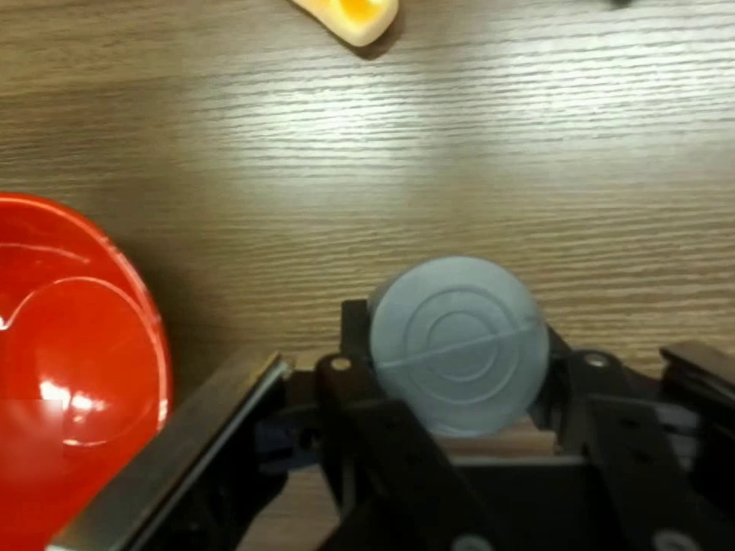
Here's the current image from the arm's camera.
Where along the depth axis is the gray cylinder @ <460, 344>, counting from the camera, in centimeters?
13.6 centimeters
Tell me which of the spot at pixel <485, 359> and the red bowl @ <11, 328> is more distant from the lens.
the red bowl @ <11, 328>
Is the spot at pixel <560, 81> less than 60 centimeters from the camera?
yes
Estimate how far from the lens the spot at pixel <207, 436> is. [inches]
3.9 inches
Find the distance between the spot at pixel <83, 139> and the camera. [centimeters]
28.1 centimeters
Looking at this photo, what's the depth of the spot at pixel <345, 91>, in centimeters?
25.6 centimeters
